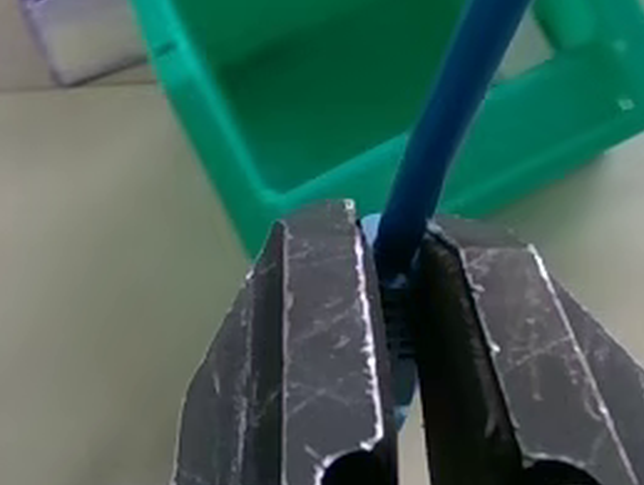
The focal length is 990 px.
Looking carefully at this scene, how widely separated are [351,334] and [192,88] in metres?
0.195

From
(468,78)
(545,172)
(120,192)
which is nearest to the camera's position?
(468,78)

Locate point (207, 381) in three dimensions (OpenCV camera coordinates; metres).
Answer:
(-0.008, 0.010, 0.073)

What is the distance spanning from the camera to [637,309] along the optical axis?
243mm

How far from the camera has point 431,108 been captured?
0.270 ft

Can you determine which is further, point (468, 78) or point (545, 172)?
point (545, 172)

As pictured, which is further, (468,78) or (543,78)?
(543,78)

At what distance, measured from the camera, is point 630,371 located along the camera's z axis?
0.241 ft

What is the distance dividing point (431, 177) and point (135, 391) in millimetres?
215

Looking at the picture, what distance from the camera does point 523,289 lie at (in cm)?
8.1

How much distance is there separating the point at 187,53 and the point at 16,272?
0.414ft

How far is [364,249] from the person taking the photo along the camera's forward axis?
86mm

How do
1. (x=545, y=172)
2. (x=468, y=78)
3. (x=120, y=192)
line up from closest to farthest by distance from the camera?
1. (x=468, y=78)
2. (x=545, y=172)
3. (x=120, y=192)

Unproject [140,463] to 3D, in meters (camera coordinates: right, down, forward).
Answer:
(-0.049, 0.059, 0.265)

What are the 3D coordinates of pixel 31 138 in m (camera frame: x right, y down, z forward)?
(-0.123, -0.044, 0.416)

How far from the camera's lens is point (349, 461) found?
0.064 metres

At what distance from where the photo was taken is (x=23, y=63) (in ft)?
1.526

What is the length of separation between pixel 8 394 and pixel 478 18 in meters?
0.259

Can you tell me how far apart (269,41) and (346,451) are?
32.8 centimetres

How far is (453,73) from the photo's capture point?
0.080 meters

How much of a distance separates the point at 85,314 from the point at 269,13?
0.444ft

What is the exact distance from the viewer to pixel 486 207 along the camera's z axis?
0.831 feet
